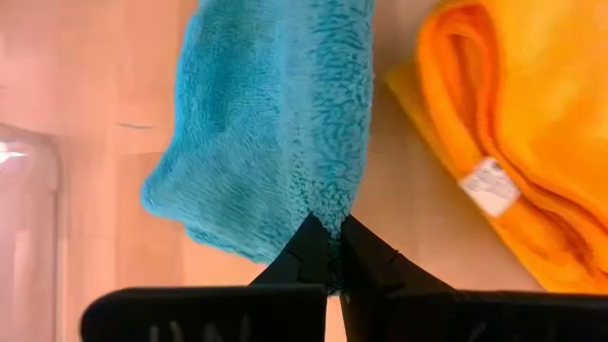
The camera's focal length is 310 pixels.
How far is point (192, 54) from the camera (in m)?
0.18
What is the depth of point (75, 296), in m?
0.20
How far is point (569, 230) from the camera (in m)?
0.13
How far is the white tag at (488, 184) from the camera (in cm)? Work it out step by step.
True span ≈ 2.2 cm
Opposite edges: (474, 169), (509, 206)
Span in the image = √((509 - 474)² + (206 - 169)²) = 51 px
Depth = focal length × true span / span in the image = 310 × 2.2 / 51 = 13.4 cm
